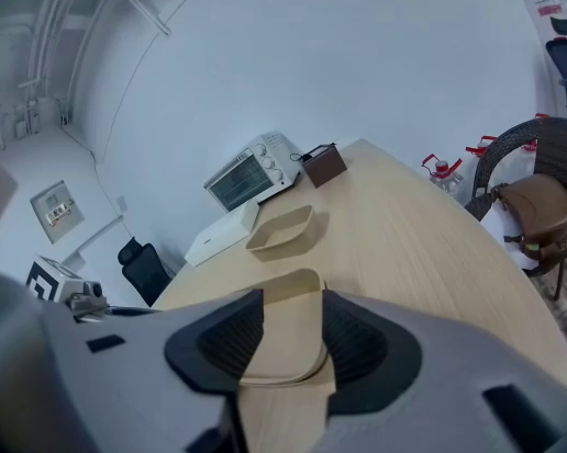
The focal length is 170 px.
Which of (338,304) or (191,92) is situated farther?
(191,92)

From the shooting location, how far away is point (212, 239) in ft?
1.96

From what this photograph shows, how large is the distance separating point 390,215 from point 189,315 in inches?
11.31

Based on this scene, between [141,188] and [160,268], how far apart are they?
2.659 feet

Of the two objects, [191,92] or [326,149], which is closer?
[326,149]

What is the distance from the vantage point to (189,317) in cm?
6.9

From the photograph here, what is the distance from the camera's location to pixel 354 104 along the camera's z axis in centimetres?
64.2

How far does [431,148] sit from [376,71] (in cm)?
49.4

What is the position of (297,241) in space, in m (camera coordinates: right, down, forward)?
(0.025, 0.028, 0.299)

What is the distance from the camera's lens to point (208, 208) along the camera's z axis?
122.5 cm

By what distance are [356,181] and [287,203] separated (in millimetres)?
273

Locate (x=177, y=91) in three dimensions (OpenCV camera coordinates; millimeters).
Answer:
(-698, -846, 763)

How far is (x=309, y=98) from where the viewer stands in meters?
0.67

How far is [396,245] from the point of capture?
19.8cm

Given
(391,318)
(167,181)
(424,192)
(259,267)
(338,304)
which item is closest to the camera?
(391,318)

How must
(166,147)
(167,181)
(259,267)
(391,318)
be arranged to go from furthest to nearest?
(167,181) → (166,147) → (259,267) → (391,318)

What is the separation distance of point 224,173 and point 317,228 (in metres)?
0.58

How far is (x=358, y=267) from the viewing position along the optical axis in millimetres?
213

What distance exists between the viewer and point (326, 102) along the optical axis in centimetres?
66.8

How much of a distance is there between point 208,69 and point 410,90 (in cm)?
109.9

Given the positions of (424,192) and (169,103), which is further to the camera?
(169,103)

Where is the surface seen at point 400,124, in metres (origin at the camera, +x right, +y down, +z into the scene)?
(0.587, -0.503, 0.627)

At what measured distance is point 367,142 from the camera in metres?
0.63
